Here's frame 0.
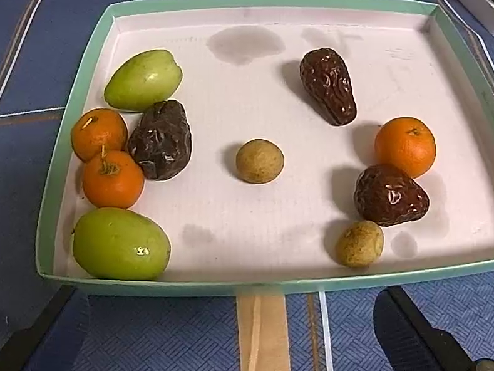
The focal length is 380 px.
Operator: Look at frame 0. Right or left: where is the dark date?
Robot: Right
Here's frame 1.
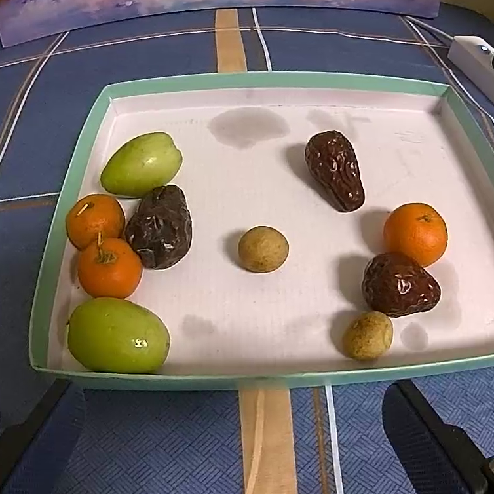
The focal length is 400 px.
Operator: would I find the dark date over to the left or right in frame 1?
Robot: Right
